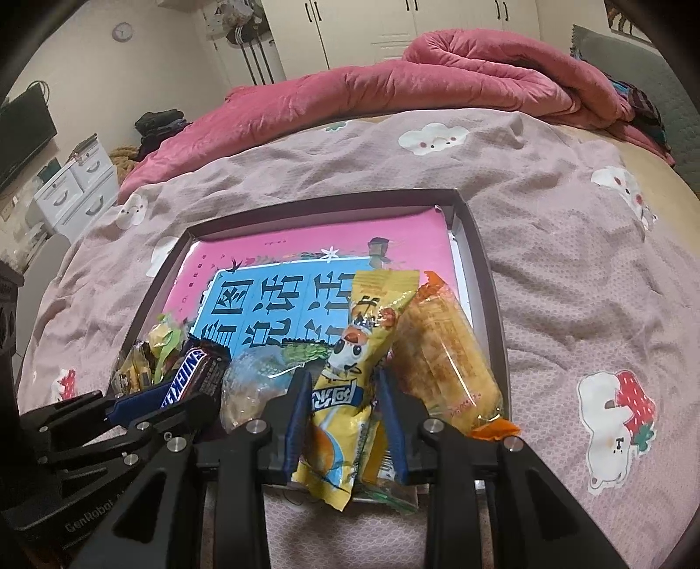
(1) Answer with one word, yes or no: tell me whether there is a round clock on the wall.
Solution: Yes
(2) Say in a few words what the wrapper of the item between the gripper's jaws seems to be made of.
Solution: Thin, shiny plastic film
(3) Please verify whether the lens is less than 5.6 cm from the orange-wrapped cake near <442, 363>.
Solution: No.
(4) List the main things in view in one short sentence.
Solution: There are wrapped snacks, a book with a pink and blue cover, a shallow tray, a bed with a pink quilt, and white drawers.
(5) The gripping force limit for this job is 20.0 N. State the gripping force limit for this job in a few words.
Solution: 20.0 N
